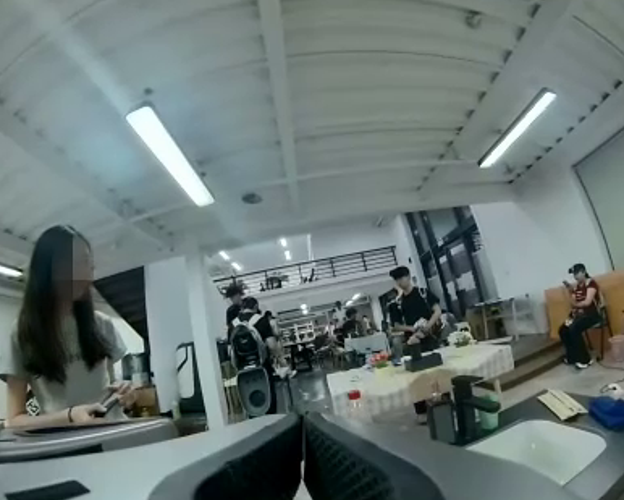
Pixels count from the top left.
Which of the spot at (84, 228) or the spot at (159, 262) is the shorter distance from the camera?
spot at (84, 228)
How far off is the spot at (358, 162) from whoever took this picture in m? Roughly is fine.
2.9
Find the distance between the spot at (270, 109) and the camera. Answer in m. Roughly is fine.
2.0
